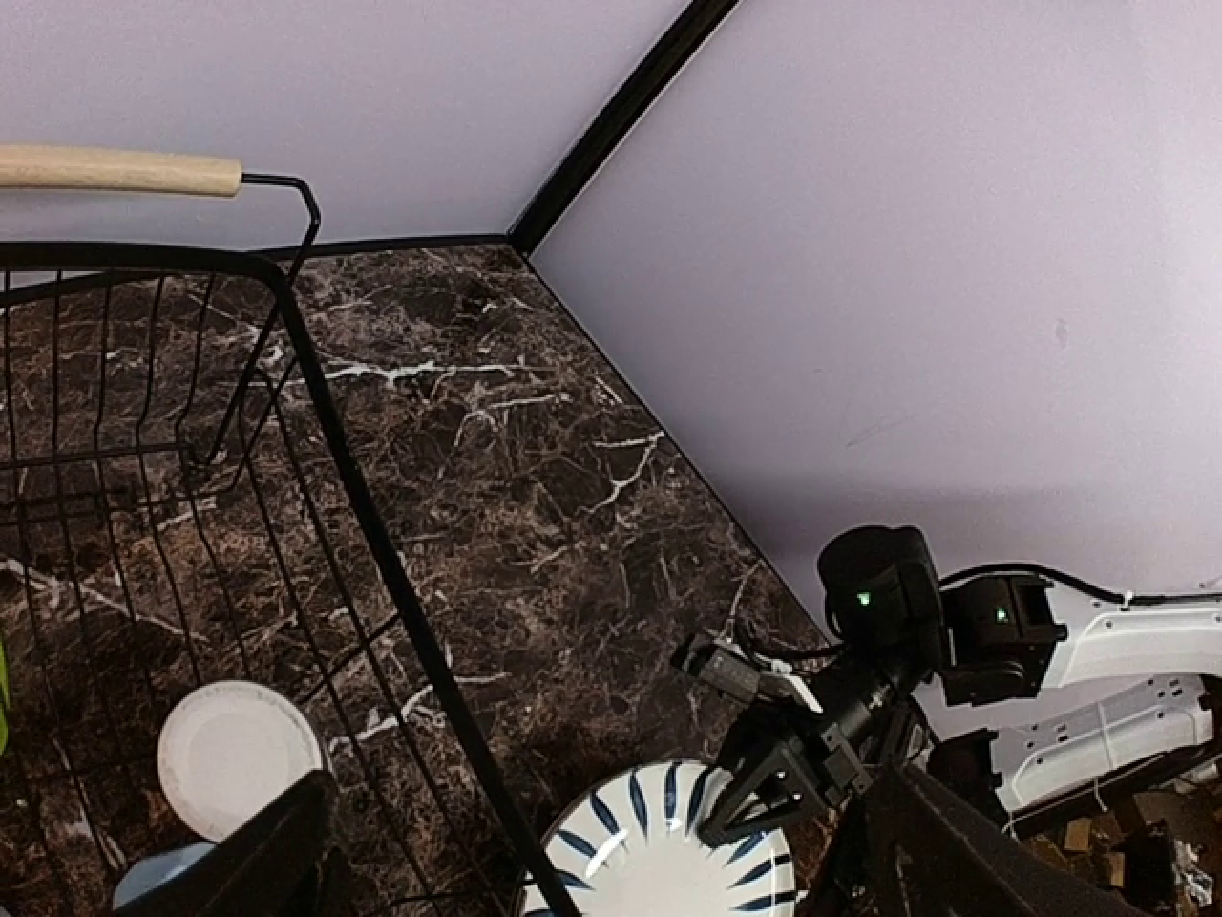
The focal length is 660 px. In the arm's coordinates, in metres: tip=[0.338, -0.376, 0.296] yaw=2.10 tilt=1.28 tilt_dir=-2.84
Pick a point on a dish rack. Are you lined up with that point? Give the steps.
Dish rack: at (193, 533)
Where the gripper would land if lowered straight down: (280, 893)
Gap right in the image ≈ -0.101 m
Gap up in the image ≈ 0.183 m
Image right, in the arm's axes = (cos(yaw), sin(yaw)) = (cos(2.10), sin(2.10)) = (-0.505, 0.863)
Image up, in the arm's axes = (-sin(yaw), cos(yaw)) = (-0.863, -0.505)
Move = gap right · image right + gap up · image up = -0.101 · (-0.505, 0.863) + 0.183 · (-0.863, -0.505) = (-0.107, -0.180) m
Target = tip + move = (0.338, -0.376) + (-0.107, -0.180) = (0.231, -0.556) m
Length of the move = √((-0.107)² + (-0.180)²) = 0.209 m
Lined up (within 0.02 m)? 0.209 ≥ 0.02, so no
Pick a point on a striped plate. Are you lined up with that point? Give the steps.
Striped plate: at (625, 849)
Where the gripper would land if lowered straight down: (280, 893)
Gap right in the image ≈ 0.196 m
Gap up in the image ≈ 0.056 m
Image right, in the arm's axes = (cos(yaw), sin(yaw)) = (cos(2.10), sin(2.10)) = (-0.505, 0.863)
Image up, in the arm's axes = (-sin(yaw), cos(yaw)) = (-0.863, -0.505)
Move = gap right · image right + gap up · image up = 0.196 · (-0.505, 0.863) + 0.056 · (-0.863, -0.505) = (-0.147, 0.141) m
Target = tip + move = (0.338, -0.376) + (-0.147, 0.141) = (0.191, -0.235) m
Length of the move = √((-0.147)² + 0.141²) = 0.204 m
Lined up (within 0.02 m)? 0.204 ≥ 0.02, so no
